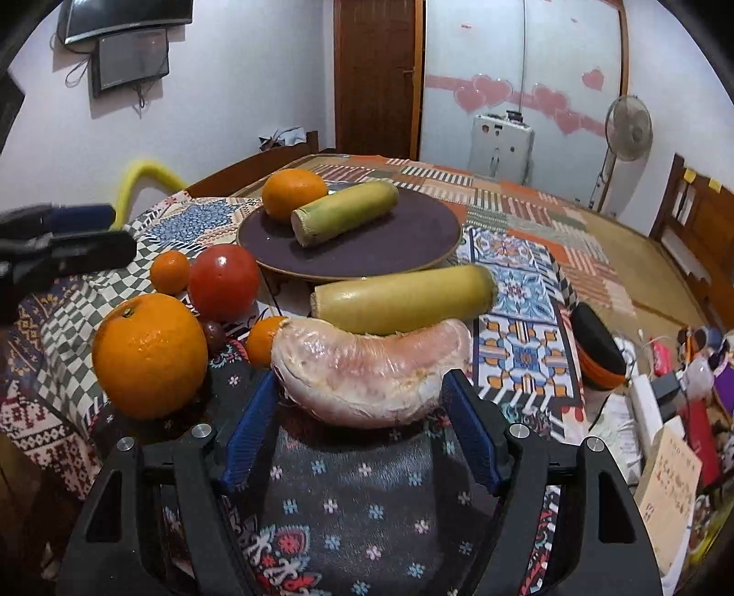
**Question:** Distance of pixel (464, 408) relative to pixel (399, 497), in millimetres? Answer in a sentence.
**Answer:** From pixel (399, 497) to pixel (464, 408) it is 51 millimetres.

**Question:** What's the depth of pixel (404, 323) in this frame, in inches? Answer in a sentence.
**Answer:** From where the picture was taken, pixel (404, 323) is about 5.8 inches away.

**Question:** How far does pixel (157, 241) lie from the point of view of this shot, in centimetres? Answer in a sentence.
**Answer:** The camera sees pixel (157, 241) at a depth of 27.9 centimetres.

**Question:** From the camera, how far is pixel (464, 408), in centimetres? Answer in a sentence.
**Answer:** Pixel (464, 408) appears at a camera distance of 8.8 centimetres.

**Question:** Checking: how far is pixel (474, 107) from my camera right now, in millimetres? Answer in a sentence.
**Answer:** From the viewpoint of this photo, pixel (474, 107) is 1499 millimetres away.

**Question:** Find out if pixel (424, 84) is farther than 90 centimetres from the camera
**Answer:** yes

